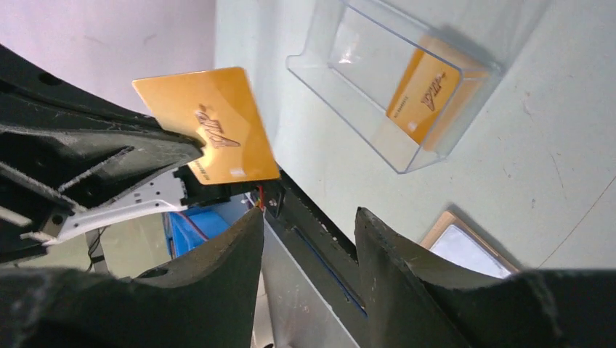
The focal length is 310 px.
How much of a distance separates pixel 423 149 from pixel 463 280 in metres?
0.261

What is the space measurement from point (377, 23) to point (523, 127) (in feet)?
0.575

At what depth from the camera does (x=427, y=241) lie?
0.324 metres

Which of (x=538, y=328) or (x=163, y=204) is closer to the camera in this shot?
(x=538, y=328)

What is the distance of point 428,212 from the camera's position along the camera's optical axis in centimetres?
31.8

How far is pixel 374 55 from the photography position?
33.4 centimetres

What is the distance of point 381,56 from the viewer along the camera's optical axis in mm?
327

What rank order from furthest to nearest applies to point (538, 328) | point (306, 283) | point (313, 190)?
point (306, 283), point (313, 190), point (538, 328)

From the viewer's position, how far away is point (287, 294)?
0.614 meters

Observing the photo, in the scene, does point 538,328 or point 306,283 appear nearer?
point 538,328

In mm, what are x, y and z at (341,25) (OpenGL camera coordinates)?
(37, 175, -363)

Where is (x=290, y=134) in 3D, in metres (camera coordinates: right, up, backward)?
(-0.031, 0.065, -0.498)

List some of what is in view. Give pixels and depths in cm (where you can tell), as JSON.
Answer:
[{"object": "credit card", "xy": [211, 123], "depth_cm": 16.4}, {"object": "clear box", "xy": [349, 58]}, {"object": "card holder", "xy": [464, 250], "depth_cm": 29.1}]

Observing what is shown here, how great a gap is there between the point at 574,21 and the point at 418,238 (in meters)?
0.222

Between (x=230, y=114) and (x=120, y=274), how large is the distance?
3.227 feet

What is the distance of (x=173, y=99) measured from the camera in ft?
0.503

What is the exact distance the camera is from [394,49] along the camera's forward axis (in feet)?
1.025

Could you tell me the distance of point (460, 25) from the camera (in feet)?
0.843
